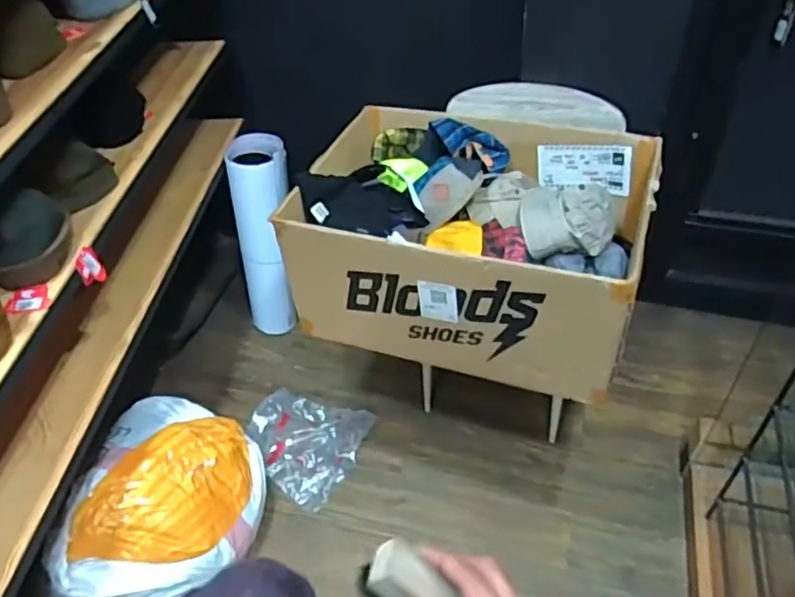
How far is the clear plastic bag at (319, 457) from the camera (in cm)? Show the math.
Edges: (351, 408), (303, 508)
Physical size: about 29.9 cm
Apparent size = sqrt((351 - 303)^2 + (508 - 408)^2) = 111 px
Focal length: about 640 px
Distance = focal length * physical size / apparent size = 640 * 29.9 / 111 = 172.4 cm
